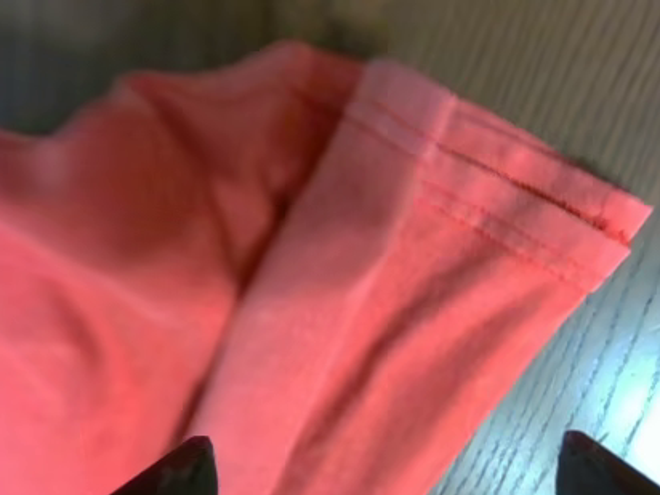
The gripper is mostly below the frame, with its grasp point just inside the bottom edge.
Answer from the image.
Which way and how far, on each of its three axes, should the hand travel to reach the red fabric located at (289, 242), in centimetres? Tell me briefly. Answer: Estimate: 3.5 cm left, 0.7 cm up and 10.6 cm forward.
